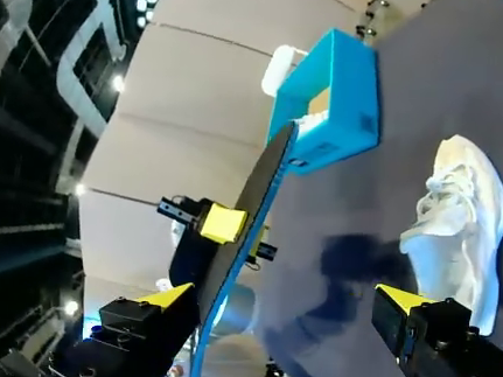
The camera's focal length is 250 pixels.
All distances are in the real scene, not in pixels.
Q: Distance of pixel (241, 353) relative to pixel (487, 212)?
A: Approximately 229.1cm.
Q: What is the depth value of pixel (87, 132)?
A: Approximately 500.8cm.
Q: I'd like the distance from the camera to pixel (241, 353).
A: Approximately 189.1cm.
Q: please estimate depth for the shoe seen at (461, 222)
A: Approximately 17.2cm.
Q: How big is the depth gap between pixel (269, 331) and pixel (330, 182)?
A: Approximately 13.5cm.
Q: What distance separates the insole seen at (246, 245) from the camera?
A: Approximately 13.8cm.
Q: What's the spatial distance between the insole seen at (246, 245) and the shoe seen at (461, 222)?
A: Approximately 20.8cm.
